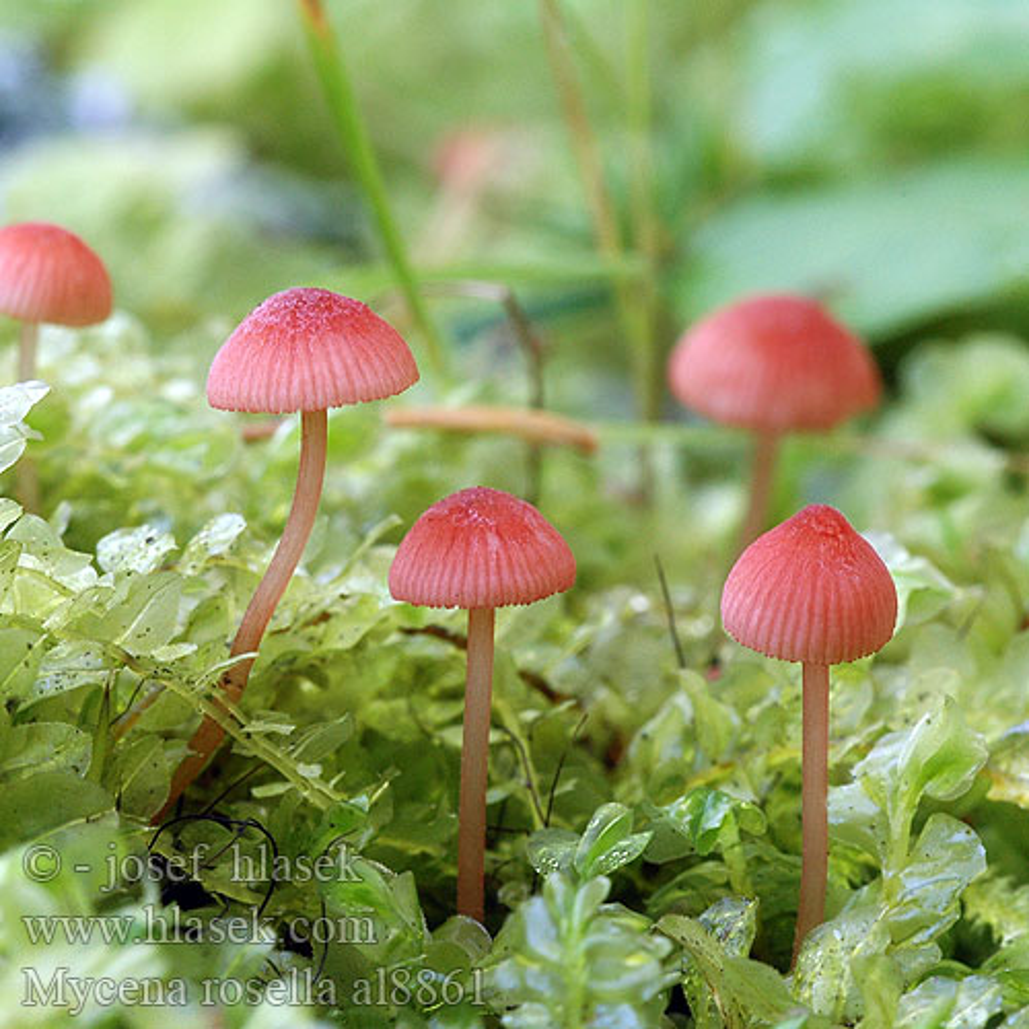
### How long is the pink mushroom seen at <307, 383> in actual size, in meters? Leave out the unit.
0.036

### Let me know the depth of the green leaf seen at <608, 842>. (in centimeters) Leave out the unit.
11.8

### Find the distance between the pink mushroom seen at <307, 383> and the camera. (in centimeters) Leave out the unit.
11.7

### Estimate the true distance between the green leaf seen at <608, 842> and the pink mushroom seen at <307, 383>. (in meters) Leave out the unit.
0.035

